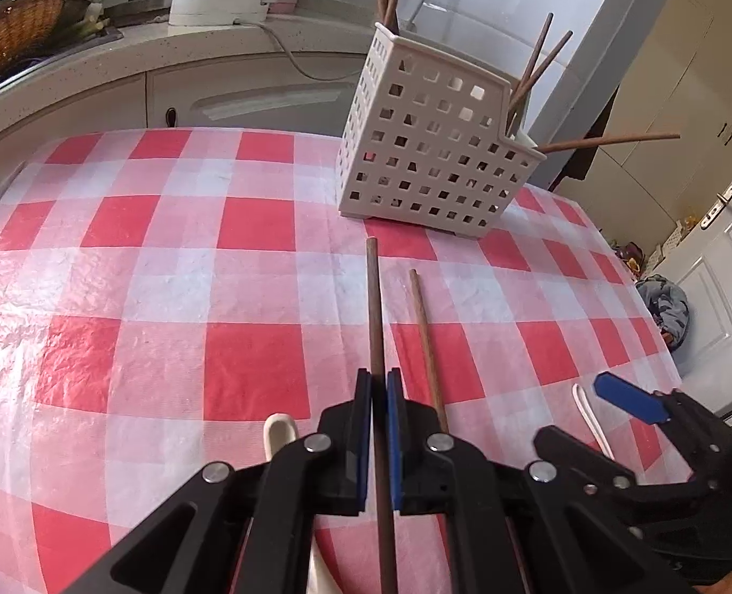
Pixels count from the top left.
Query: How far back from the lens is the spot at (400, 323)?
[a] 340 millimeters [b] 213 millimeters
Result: b
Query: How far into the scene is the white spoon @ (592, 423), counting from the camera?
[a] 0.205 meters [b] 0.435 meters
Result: a
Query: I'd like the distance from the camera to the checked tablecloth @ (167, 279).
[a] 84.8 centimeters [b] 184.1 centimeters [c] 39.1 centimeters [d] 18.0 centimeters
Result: d
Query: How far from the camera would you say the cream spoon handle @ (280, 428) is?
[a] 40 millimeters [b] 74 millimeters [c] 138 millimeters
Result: c
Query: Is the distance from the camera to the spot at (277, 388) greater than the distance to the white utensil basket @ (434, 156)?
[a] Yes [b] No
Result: b
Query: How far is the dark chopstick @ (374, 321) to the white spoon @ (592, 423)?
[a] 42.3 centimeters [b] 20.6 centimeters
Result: b
